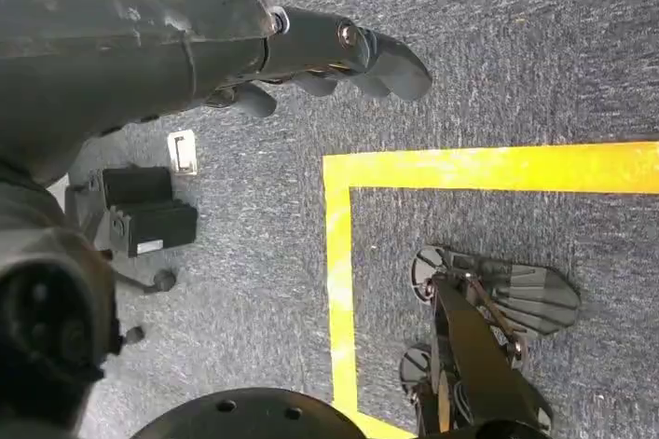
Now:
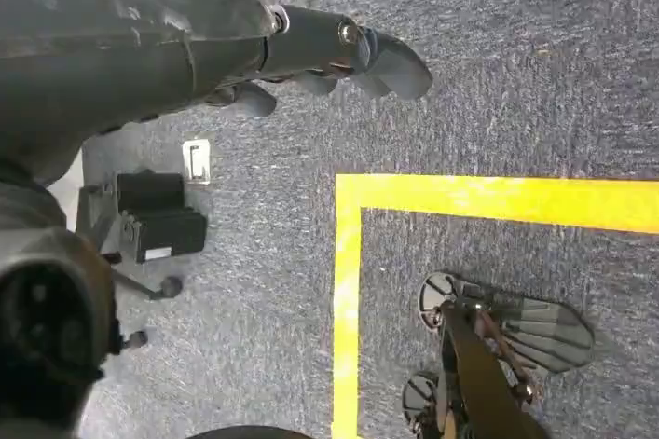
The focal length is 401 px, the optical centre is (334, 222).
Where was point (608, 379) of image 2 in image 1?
[595, 337]
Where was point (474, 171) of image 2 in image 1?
[459, 144]
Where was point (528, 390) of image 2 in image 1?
[518, 348]
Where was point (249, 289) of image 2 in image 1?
[243, 276]
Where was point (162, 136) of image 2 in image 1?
[146, 129]
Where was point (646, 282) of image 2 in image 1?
[627, 241]
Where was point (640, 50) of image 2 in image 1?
[614, 13]
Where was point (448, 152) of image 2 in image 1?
[432, 126]
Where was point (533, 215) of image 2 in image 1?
[517, 183]
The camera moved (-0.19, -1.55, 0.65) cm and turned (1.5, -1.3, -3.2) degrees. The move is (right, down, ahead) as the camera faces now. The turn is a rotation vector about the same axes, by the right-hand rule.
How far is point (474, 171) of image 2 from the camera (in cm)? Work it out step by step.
Same point in image 1: (459, 144)
Lens distortion: small
Without the rotation = (459, 144) rotated by (-1.5, 1.3, 3.2) degrees = (472, 162)
Shift in y = 162 - 171 = -9 px, too small to triangulate
Estimated depth ≈ 55.9 cm
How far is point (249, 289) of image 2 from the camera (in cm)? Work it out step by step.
Same point in image 1: (243, 276)
Lens distortion: small
Without the rotation = (243, 276) rotated by (-1.5, 1.3, 3.2) degrees = (249, 282)
Shift in y = 282 - 289 = -7 px, too small to triangulate
Estimated depth ≈ 92.1 cm
